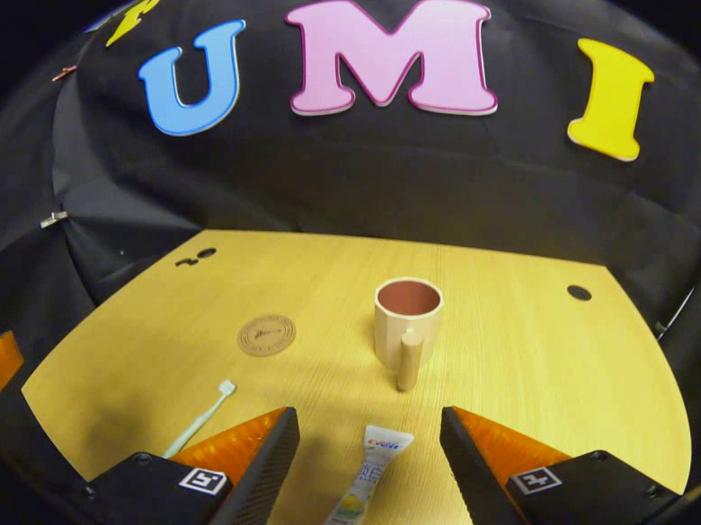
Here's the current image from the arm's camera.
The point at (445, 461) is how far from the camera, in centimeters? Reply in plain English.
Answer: Looking through the camera, the point at (445, 461) is about 21.2 centimeters away.
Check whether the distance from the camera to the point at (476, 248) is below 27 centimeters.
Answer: no
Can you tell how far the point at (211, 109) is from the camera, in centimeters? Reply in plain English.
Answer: The range from the camera to the point at (211, 109) is 48.2 centimeters.
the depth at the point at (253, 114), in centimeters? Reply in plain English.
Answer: The depth of the point at (253, 114) is 48.9 centimeters.
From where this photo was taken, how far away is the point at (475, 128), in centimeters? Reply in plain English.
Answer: From where the picture was taken, the point at (475, 128) is about 41.9 centimeters away.
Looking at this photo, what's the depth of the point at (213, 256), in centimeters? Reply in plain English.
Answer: The point at (213, 256) lies at roughly 68.2 centimeters from the camera.
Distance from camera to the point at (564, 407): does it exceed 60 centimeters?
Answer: no
